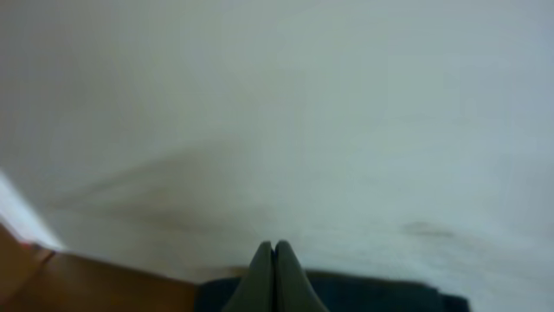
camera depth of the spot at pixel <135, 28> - 192 mm
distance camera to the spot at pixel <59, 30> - 211 mm
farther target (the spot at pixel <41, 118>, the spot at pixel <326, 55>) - the spot at pixel <41, 118>
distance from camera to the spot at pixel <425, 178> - 200 mm
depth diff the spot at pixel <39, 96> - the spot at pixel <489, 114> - 97 mm
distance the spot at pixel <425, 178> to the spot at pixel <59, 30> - 293 mm
